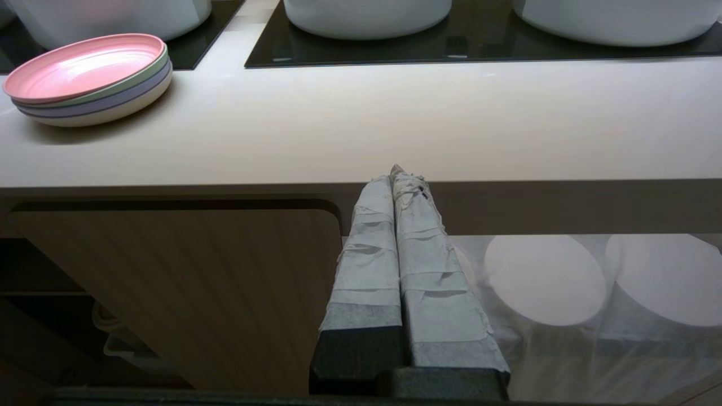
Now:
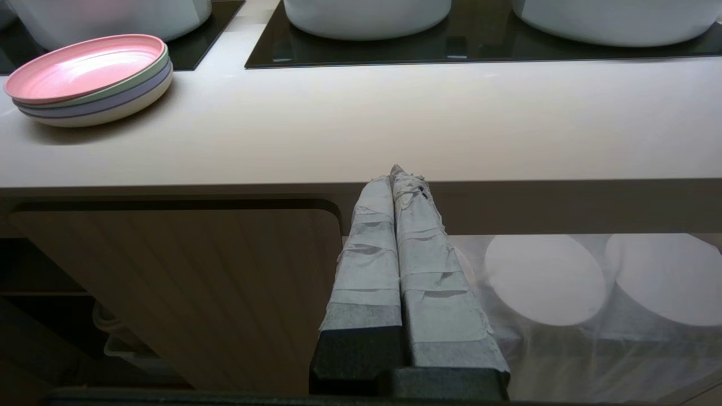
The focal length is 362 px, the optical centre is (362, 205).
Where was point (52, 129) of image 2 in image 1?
[51, 129]
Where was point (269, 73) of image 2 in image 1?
[269, 73]
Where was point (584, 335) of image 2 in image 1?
[584, 335]
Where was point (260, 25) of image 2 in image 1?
[260, 24]
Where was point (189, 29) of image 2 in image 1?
[188, 28]
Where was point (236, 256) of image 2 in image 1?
[236, 256]
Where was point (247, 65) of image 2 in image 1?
[247, 65]
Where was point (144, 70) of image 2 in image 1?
[143, 70]
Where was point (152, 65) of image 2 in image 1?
[151, 65]
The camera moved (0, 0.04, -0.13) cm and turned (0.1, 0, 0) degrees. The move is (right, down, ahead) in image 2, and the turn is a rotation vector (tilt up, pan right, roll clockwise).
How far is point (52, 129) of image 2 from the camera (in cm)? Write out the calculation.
Same point in image 1: (51, 129)
Lens distortion: small
Without the rotation = (51, 129) rotated by (-0.1, 0, 0) degrees = (51, 130)
Shift in x = 51 - 52 = -1 px, too small to triangulate
Depth by eye ≈ 45.7 cm
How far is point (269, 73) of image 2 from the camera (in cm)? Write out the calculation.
Same point in image 1: (269, 73)
Lens distortion: small
Without the rotation = (269, 73) rotated by (-0.1, 0, 0) degrees = (269, 74)
Shift in y = 74 - 73 = 1 px, too small to triangulate
Depth by eye ≈ 54.0 cm
